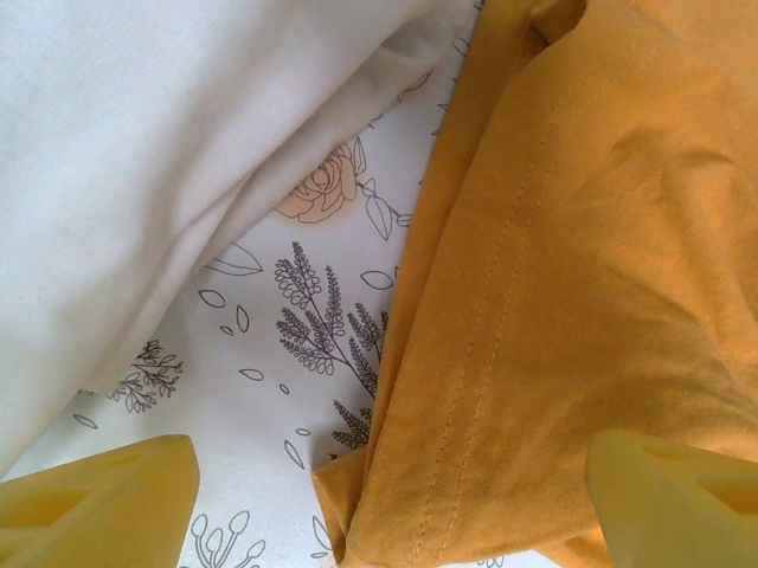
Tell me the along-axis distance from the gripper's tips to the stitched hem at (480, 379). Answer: 2.5 centimeters
